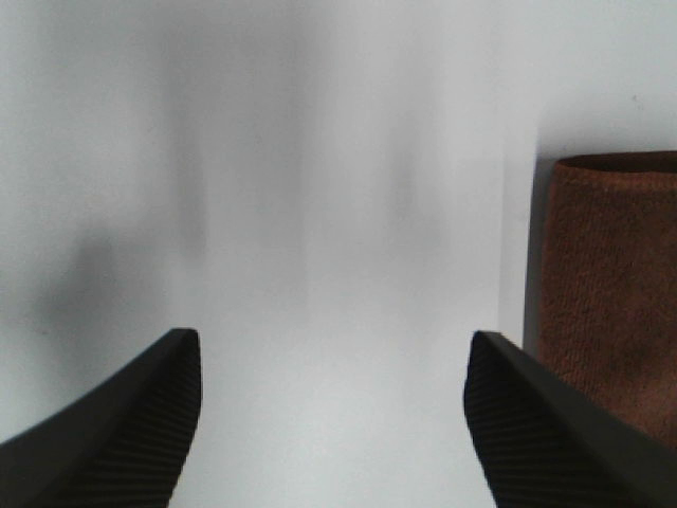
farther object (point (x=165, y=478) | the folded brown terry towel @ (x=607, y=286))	The folded brown terry towel @ (x=607, y=286)
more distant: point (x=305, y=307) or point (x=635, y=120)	Point (x=635, y=120)
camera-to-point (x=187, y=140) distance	16 cm
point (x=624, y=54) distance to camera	20 cm
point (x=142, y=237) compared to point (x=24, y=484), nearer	Point (x=24, y=484)
